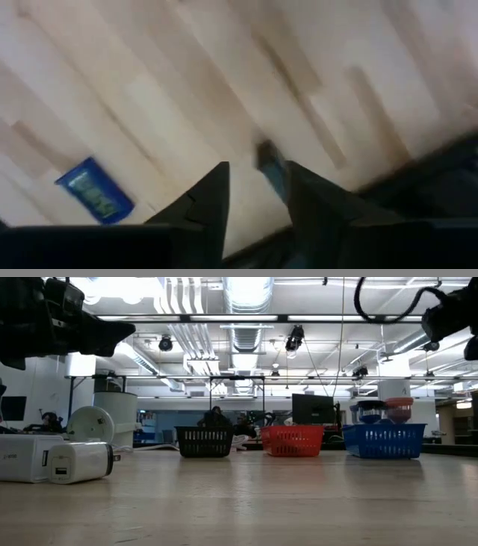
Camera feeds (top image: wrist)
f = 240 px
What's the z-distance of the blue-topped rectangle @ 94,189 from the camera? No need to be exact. Around 0.22 m.
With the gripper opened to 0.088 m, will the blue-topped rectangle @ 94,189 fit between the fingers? Yes.
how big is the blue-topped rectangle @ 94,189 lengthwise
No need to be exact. Around 0.06 m.
